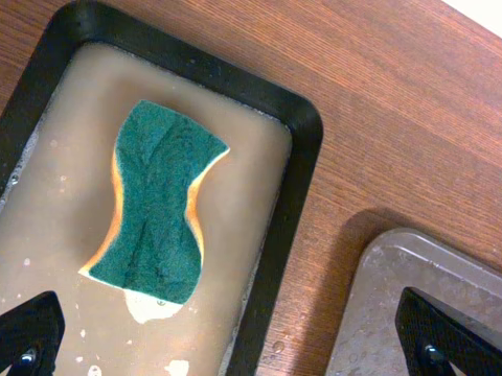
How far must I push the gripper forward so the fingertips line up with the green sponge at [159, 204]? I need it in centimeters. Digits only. 11.5
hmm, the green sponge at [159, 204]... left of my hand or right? left
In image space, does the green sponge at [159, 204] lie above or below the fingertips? above
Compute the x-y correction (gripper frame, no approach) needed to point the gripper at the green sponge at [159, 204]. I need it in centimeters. left by 4.4, down by 2.9
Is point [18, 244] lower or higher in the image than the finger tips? higher
